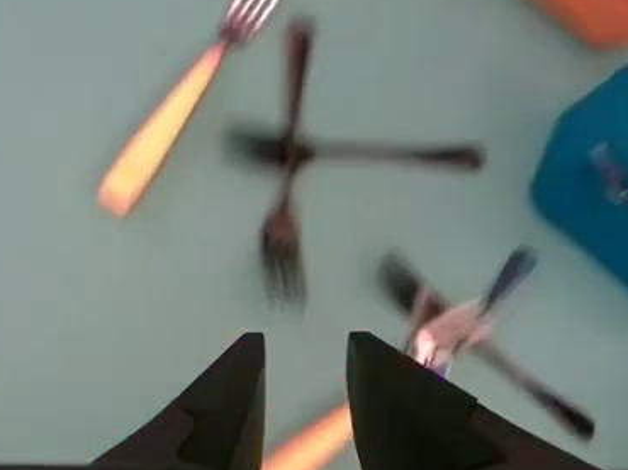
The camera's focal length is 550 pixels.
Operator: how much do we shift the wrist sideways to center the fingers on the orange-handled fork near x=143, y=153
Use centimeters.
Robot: left 7.1
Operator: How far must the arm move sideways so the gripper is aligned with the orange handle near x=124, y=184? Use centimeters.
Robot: left 7.9
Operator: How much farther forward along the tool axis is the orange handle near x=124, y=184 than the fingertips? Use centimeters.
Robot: 19.2
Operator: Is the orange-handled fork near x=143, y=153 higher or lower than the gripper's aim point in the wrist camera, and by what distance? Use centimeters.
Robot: up 0.6
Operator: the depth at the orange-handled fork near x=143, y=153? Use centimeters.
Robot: 30.3
